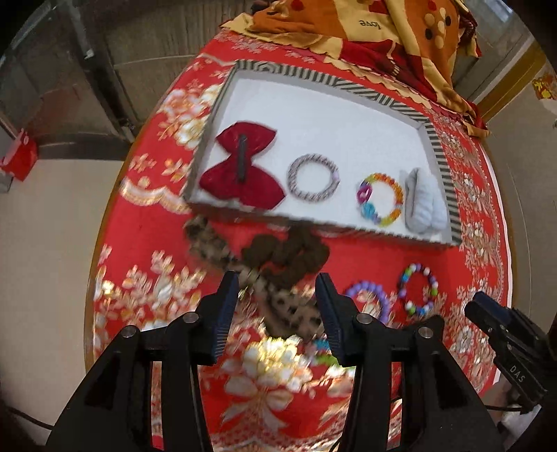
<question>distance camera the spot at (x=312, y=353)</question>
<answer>178 mm</answer>
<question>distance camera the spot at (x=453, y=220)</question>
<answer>220 mm</answer>
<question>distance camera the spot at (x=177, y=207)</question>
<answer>200 mm</answer>
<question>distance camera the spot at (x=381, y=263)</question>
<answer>216 mm</answer>
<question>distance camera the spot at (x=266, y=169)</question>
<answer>223 mm</answer>
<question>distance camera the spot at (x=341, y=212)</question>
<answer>222 mm</answer>
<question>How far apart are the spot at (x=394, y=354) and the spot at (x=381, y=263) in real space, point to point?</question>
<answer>171 mm</answer>
